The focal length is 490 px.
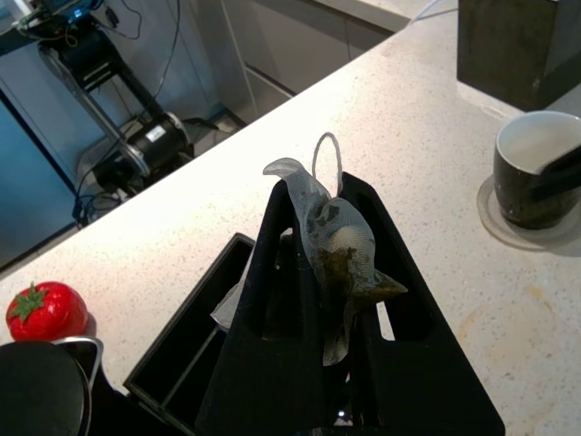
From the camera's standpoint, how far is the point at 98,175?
1.645 m

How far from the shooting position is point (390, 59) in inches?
29.14

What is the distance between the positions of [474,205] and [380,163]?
126mm

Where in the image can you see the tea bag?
[340, 254]

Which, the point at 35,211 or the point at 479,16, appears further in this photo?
the point at 35,211

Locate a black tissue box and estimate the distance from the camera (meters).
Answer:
[539, 16], 0.517 meters

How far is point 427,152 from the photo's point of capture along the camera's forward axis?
23.79 inches

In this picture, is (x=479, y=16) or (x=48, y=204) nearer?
(x=479, y=16)

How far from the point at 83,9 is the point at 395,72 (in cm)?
84.7

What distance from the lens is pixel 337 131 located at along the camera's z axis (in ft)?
2.174

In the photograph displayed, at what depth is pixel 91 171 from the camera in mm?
1686

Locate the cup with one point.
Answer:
(539,168)

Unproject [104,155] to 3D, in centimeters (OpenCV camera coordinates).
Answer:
(-63.1, -21.0, 166.0)

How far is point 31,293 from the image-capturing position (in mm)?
511

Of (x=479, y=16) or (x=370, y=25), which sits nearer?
(x=479, y=16)

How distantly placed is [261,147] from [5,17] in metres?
1.165

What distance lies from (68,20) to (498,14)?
101.9 centimetres

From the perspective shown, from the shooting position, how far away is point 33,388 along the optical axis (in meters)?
0.296

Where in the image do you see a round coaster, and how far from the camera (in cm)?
(494, 228), 51.4 cm

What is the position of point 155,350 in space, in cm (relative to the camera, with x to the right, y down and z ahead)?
(-11.1, 11.0, 40.4)

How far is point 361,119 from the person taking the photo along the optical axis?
2.191ft
